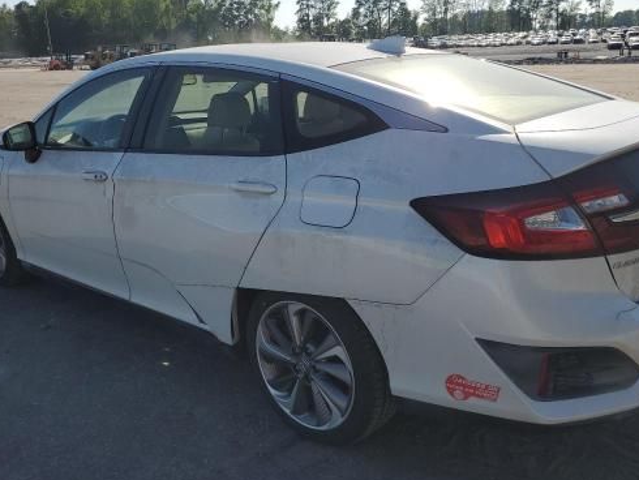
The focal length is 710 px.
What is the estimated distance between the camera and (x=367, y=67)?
3.21 metres

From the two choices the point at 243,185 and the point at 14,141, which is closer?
the point at 243,185

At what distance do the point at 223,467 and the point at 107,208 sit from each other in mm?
1548

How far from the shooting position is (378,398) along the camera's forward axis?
2.78 metres

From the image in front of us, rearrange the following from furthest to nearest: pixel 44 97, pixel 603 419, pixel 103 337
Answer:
1. pixel 44 97
2. pixel 103 337
3. pixel 603 419

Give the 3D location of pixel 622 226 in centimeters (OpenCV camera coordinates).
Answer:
(103, -5, 239)

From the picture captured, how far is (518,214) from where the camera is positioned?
2.31 m

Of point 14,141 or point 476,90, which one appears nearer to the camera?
point 476,90

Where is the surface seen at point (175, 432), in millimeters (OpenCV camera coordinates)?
(-652, 869, 3209)

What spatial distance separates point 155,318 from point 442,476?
1679mm

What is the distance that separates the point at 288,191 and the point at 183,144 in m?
0.87

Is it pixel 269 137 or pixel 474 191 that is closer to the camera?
pixel 474 191

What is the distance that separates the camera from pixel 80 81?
4.23 meters

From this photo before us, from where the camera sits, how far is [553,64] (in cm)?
4524

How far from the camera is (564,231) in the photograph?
2.31 m

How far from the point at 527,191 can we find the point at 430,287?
0.46m

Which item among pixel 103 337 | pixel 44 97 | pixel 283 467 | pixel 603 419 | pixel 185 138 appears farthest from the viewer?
pixel 44 97

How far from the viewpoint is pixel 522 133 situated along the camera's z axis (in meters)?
2.52

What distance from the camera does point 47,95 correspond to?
2632cm

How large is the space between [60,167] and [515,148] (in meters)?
2.76

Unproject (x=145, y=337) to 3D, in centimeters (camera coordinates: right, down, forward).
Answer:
(-105, 58, 426)

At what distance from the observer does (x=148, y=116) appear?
12.0 feet

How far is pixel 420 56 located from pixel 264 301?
1572 mm
